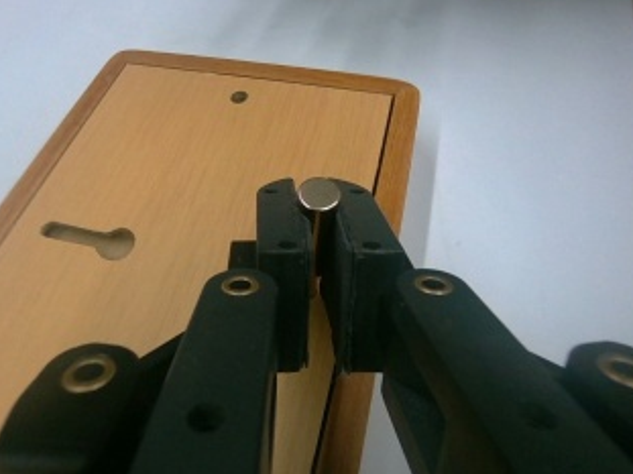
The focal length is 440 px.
Question: How far is point (393,45) from where the picture was taken (mm)?
Answer: Seen from the camera, point (393,45) lies at a depth of 206 millimeters.

Question: Next, the distance between the small metal pin at (318,194) and the wooden board at (155,198). Answer in mm.
Answer: The 3D distance between the small metal pin at (318,194) and the wooden board at (155,198) comes to 58 millimeters.

Question: Determine whether point (182,116) is located at a distance greater than 190 millimeters from the camera. True or false?
Answer: false

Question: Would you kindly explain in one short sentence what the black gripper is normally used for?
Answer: It is used for grasping and holding objects.

Question: Does the wooden board at (155,198) appear deeper in the image than the small metal pin at (318,194)? True or false?
Answer: true

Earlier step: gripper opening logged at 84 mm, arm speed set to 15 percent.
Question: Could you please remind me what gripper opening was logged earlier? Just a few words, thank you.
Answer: 84 mm

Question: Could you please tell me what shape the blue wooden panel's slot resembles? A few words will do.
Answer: A keyhole, but the panel is light brown.

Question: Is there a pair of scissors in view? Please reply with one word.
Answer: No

